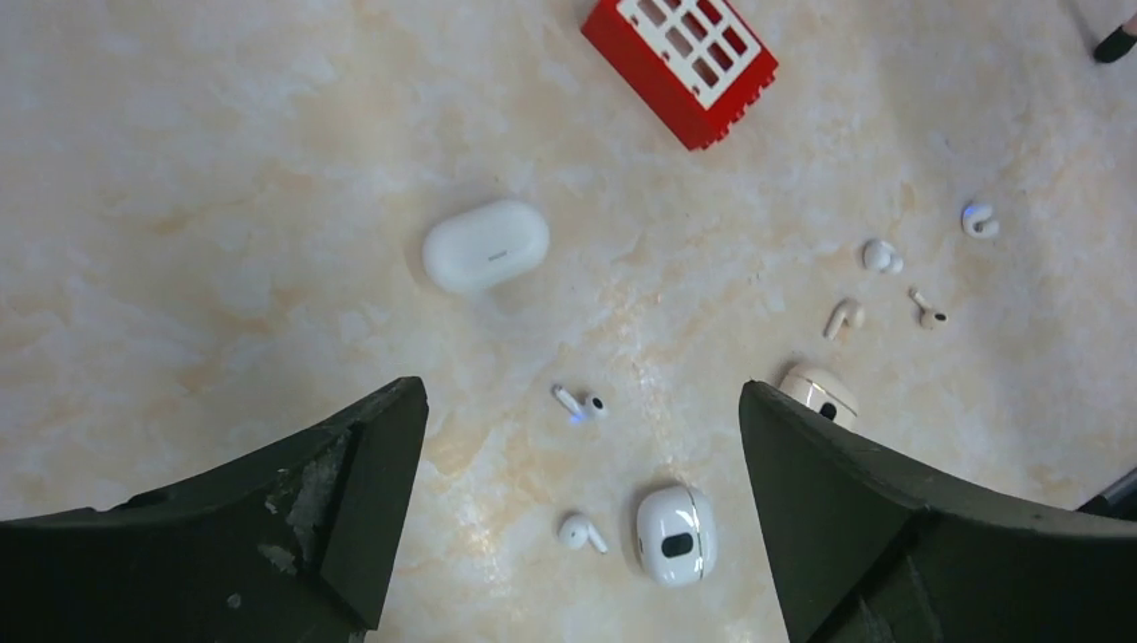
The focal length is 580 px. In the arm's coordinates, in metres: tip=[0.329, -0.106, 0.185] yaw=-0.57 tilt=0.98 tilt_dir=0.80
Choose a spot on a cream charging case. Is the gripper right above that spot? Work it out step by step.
Cream charging case: pixel (811, 385)
Spot straight below the gripper: (486, 383)
Error right in the picture ≈ 0.194 m
Error up in the picture ≈ -0.001 m
Picture right, in the arm's axes = (cos(yaw), sin(yaw)) = (cos(-0.57), sin(-0.57)) = (0.842, -0.540)
Picture up, in the arm's axes = (-sin(yaw), cos(yaw)) = (0.540, 0.842)
Move = error right * picture right + error up * picture up = 0.194 * (0.842, -0.540) + (-0.001) * (0.540, 0.842) = (0.163, -0.106) m
New position = tip + move = (0.329, -0.106) + (0.163, -0.106) = (0.492, -0.212) m
Distance to move = sqrt(0.163^2 + (-0.106)^2) = 0.194 m
Lined up (within 0.02 m)? 0.194 >= 0.02, so no
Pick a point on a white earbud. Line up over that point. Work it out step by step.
White earbud: pixel (578, 532)
Spot straight below the gripper: (486, 383)
Error right in the picture ≈ 0.052 m
Error up in the picture ≈ -0.082 m
Picture right, in the arm's axes = (cos(yaw), sin(yaw)) = (cos(-0.57), sin(-0.57)) = (0.842, -0.540)
Picture up, in the arm's axes = (-sin(yaw), cos(yaw)) = (0.540, 0.842)
Move = error right * picture right + error up * picture up = 0.052 * (0.842, -0.540) + (-0.082) * (0.540, 0.842) = (0.000, -0.097) m
New position = tip + move = (0.329, -0.106) + (0.000, -0.097) = (0.329, -0.203) m
Distance to move = sqrt(0.000^2 + (-0.097)^2) = 0.097 m
Lined up already (within 0.02 m)? 0.097 >= 0.02, so no
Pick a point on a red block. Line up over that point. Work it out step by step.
Red block: pixel (680, 46)
Spot straight below the gripper: (486, 383)
Error right in the picture ≈ 0.097 m
Error up in the picture ≈ 0.184 m
Picture right, in the arm's axes = (cos(yaw), sin(yaw)) = (cos(-0.57), sin(-0.57)) = (0.842, -0.540)
Picture up, in the arm's axes = (-sin(yaw), cos(yaw)) = (0.540, 0.842)
Move = error right * picture right + error up * picture up = 0.097 * (0.842, -0.540) + 0.184 * (0.540, 0.842) = (0.181, 0.103) m
New position = tip + move = (0.329, -0.106) + (0.181, 0.103) = (0.510, -0.003) m
Distance to move = sqrt(0.181^2 + 0.103^2) = 0.208 m
Lined up already (within 0.02 m)? 0.208 >= 0.02, so no
